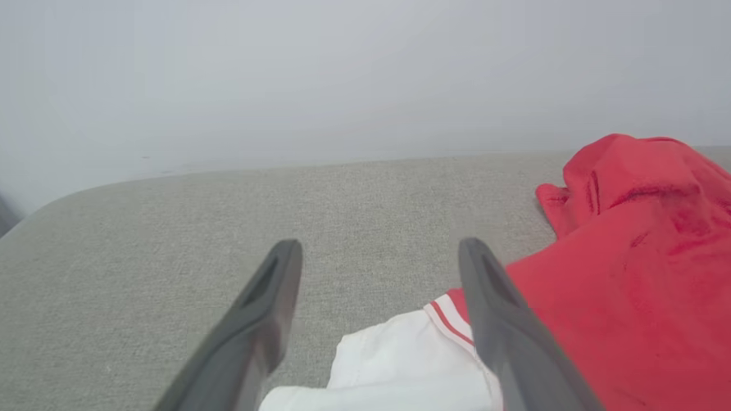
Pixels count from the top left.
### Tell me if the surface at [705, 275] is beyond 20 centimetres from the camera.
Yes

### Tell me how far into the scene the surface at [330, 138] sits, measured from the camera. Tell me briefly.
Around 63.1 centimetres.

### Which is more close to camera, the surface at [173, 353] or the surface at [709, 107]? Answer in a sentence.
The surface at [173, 353] is in front.

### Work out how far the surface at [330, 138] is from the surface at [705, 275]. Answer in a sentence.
They're about 49.8 centimetres apart.

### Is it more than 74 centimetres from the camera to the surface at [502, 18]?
No

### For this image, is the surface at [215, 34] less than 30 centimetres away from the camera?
No

